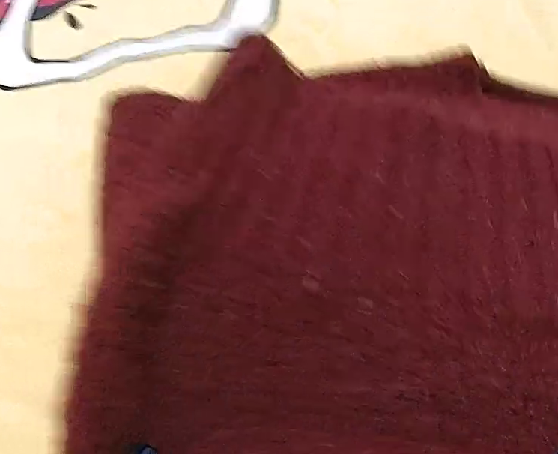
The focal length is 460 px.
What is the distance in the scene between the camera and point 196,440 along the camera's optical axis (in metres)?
0.119

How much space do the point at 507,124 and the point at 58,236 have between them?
21.0cm

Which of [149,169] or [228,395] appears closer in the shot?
[228,395]

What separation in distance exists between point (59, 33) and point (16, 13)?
4.61 inches

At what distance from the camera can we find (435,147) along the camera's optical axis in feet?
0.564

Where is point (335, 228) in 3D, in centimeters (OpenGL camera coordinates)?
(1.8, 0.0, -15.0)

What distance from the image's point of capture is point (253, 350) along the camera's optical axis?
0.133 meters

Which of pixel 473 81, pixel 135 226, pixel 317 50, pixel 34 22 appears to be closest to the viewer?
pixel 135 226

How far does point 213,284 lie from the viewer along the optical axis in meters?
0.143

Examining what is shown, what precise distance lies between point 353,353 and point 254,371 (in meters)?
0.030

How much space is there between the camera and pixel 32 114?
0.259m

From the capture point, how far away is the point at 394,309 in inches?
5.32

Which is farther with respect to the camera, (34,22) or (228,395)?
(34,22)

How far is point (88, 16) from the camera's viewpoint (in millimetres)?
333

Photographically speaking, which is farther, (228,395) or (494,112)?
(494,112)

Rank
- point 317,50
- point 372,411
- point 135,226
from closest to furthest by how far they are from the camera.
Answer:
point 372,411
point 135,226
point 317,50

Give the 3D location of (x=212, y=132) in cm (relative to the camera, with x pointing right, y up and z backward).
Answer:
(-2.6, 3.7, -17.5)

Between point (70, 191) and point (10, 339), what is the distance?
0.078 metres

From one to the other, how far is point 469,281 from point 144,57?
24.2cm

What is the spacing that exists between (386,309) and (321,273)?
0.023 m

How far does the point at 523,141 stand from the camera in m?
0.177

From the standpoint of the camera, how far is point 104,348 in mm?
135

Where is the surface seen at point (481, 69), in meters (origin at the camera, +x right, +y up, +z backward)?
(0.104, 0.090, -0.223)
